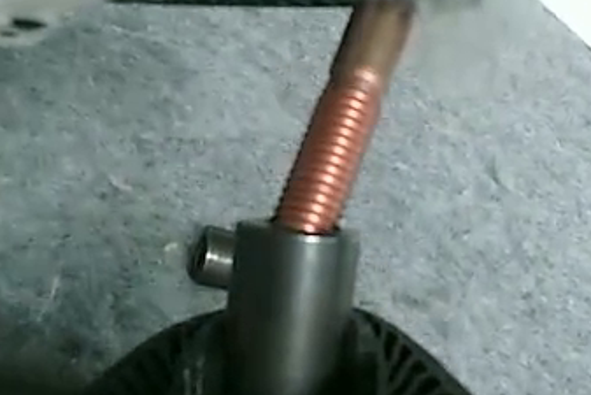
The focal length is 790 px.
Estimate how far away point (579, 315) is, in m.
0.294
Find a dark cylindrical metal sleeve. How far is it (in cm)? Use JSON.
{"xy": [293, 278], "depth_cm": 10.6}
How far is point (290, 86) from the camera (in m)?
0.299
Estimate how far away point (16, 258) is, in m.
0.205
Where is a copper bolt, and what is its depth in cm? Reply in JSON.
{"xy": [348, 109], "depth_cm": 12.2}
